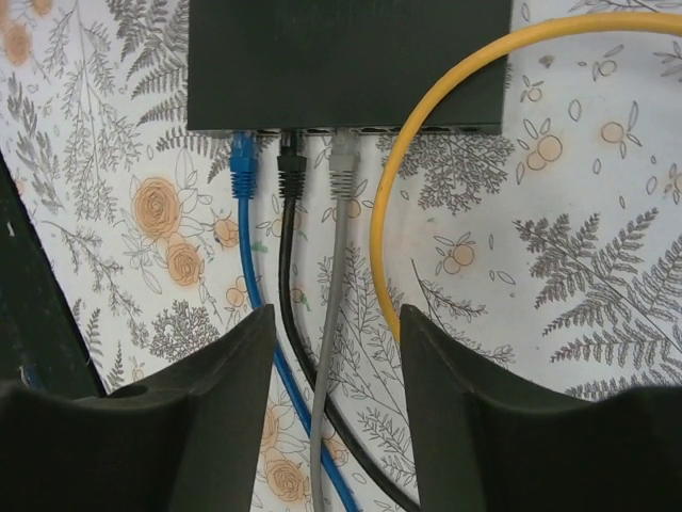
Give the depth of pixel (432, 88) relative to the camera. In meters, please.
Pixel (432, 88) sits about 0.170 m away.
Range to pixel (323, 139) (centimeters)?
About 22.1 cm from the camera.
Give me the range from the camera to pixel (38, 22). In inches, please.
That's 11.5 in.
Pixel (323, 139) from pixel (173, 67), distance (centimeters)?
About 11.2 cm apart.
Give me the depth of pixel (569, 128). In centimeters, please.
Its depth is about 17.9 cm.
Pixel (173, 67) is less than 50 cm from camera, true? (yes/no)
Yes
